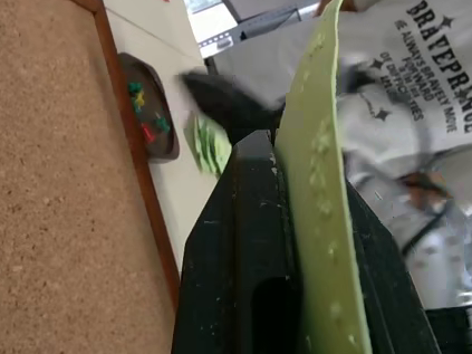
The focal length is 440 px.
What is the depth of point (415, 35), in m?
0.814
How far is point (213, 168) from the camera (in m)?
0.508
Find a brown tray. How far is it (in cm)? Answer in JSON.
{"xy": [163, 149], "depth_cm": 36.7}
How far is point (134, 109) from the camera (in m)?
0.326
